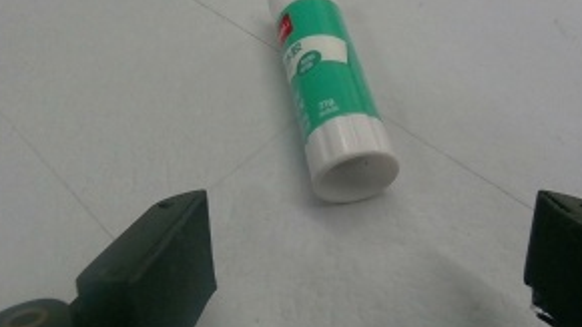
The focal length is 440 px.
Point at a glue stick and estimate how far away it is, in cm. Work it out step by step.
Pixel: (328, 83)
Edge pixels: (289, 89), (363, 71)
Size in pixels = sqrt((363 - 289)^2 + (89 - 71)^2) = 76 px
Actual size: about 2.4 cm
Depth = focal length * actual size / size in pixels = 440 * 2.4 / 76 = 13.9 cm
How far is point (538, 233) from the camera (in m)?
0.091
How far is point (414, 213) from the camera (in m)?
0.137
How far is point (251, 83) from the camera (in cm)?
17.0
